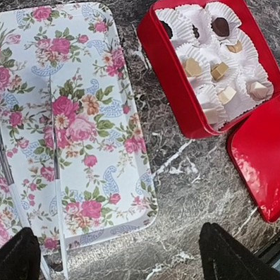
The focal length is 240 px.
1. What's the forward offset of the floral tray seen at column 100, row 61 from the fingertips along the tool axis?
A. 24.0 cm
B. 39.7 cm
A
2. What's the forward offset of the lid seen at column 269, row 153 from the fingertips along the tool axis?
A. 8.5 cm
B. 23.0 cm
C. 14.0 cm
B
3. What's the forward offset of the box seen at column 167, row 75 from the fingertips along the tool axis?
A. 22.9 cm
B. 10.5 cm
A
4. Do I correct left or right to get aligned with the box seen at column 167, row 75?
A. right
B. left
A
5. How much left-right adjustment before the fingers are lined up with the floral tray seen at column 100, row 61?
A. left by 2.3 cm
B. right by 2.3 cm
A
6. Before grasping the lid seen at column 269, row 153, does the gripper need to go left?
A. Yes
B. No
B
